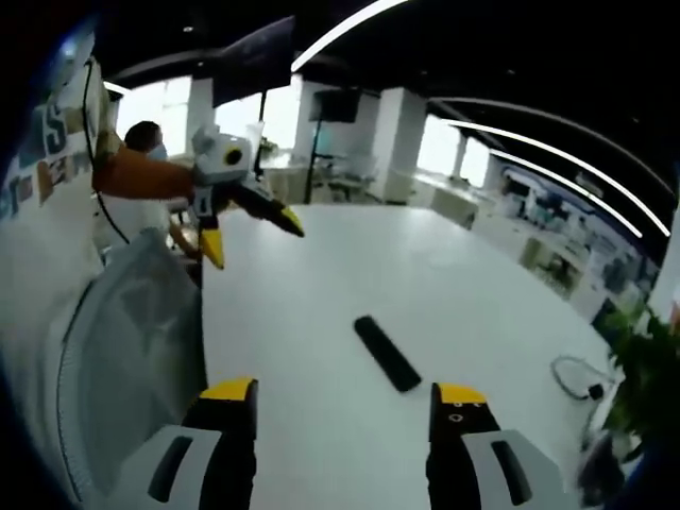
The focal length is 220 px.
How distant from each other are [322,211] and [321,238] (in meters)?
0.246

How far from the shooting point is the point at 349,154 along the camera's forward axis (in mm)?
3416

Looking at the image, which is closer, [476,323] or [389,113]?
[476,323]

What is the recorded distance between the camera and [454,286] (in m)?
0.548

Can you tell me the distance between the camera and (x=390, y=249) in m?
0.665

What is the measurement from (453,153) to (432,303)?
16.081 feet

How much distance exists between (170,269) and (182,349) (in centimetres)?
13.6

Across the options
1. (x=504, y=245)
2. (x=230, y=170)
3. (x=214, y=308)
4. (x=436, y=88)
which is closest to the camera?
(x=230, y=170)

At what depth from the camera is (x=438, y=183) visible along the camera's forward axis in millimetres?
3146

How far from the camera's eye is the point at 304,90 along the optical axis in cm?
270.1

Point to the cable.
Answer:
[556, 375]

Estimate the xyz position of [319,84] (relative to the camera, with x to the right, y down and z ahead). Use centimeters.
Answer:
(-36.0, -304.5, 271.2)

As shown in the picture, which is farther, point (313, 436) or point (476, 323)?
point (476, 323)

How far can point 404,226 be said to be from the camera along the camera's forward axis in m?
0.871

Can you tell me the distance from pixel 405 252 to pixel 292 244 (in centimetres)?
33.3

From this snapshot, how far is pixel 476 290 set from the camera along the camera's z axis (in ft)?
1.803

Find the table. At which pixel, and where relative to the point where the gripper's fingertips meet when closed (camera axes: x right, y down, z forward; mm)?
(446, 287), offset (261, -15, 410)

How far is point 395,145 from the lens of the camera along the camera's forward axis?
3215 millimetres

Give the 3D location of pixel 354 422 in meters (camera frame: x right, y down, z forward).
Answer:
(0.016, 0.188, 0.235)
